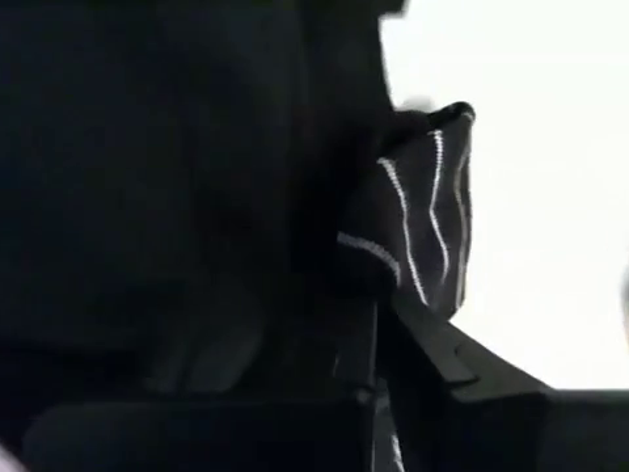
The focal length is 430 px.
How far from the camera would you say the black striped cloth at 421,215 is? Reply in plain English.

The image puts the black striped cloth at 421,215 at a depth of 5.4 inches.

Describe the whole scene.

The left side is filled by a large, very dark area with little visible detail, and a piece of dark fabric with pale stripes sticks out from it near the middle. The right side is a bright, nearly plain white background. Dark gripper parts reach in along the bottom, close to the fabric.

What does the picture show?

A blurry close-up shows a dark cloth with thin pale stripes beside a large dark area, with a bright white background on the right and dark gripper parts at the bottom.

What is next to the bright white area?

A dark cloth with pale stripes

